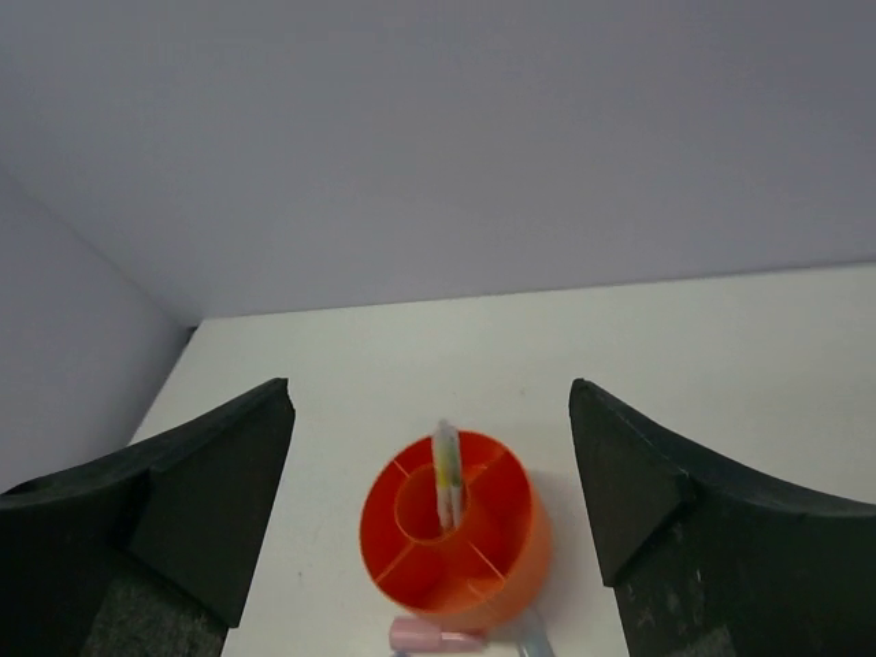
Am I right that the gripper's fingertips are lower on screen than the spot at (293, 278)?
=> Yes.
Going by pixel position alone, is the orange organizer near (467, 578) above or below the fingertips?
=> In the picture, the orange organizer near (467, 578) is below the fingertips.
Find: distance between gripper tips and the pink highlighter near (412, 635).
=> Around 15.4 in to the pink highlighter near (412, 635).
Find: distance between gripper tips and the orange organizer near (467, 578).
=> Around 13.9 in to the orange organizer near (467, 578).
